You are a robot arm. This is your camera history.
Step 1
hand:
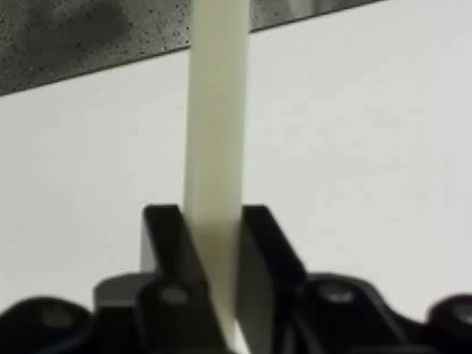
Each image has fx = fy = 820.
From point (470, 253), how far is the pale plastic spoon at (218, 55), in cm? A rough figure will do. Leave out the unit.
19
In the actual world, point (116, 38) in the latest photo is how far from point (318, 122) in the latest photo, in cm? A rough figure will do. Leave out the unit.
91
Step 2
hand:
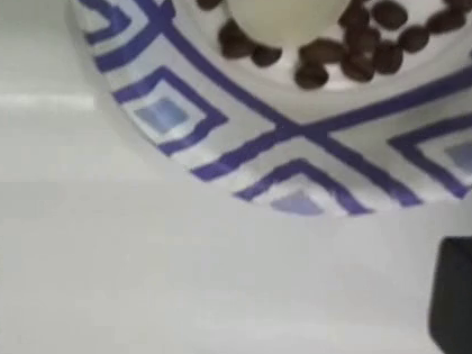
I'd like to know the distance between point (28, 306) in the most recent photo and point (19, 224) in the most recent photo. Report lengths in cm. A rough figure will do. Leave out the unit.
4
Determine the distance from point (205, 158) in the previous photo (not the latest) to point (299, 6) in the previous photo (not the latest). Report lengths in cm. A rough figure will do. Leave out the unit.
106
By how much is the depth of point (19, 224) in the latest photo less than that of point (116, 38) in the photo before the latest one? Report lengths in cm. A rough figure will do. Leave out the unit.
90
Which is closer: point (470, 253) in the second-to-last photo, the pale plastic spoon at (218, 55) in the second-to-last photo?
pale plastic spoon at (218, 55) in the second-to-last photo
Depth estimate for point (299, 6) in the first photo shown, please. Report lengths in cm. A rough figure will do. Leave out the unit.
120
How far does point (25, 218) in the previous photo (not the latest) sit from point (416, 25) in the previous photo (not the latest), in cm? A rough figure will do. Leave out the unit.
16
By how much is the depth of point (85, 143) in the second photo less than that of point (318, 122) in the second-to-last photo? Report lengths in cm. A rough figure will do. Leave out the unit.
4
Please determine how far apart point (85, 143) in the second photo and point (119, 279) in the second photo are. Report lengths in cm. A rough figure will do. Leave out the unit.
6
